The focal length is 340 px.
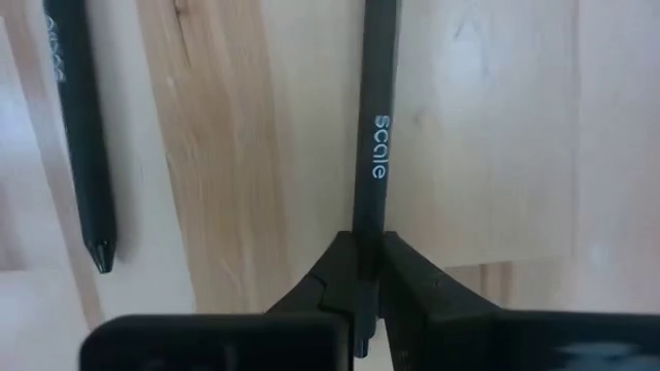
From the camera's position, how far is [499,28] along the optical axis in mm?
97

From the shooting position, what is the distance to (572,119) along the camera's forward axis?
3.97 inches

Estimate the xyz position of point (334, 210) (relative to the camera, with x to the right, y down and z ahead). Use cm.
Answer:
(0.1, 0.7, 11.0)

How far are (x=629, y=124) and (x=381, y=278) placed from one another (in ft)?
0.293

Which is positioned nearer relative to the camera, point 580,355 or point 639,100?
point 580,355

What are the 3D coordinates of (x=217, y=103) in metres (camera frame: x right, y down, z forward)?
(-0.035, -0.026, 0.105)

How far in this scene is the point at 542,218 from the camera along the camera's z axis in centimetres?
10.7

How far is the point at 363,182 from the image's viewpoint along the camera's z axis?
0.327ft

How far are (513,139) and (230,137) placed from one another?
88 millimetres

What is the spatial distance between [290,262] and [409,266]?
0.157 ft

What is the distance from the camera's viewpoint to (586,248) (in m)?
0.108

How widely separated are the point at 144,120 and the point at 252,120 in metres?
0.035

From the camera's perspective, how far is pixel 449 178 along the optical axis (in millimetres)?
106

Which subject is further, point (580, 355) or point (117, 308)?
point (117, 308)

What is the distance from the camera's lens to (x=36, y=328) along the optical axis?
122mm

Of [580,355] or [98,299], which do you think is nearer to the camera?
[580,355]

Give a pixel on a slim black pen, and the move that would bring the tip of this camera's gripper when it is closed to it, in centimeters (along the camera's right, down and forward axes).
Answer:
[373, 155], offset (0.2, -2.8, -1.2)

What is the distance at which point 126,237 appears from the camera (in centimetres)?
11.4
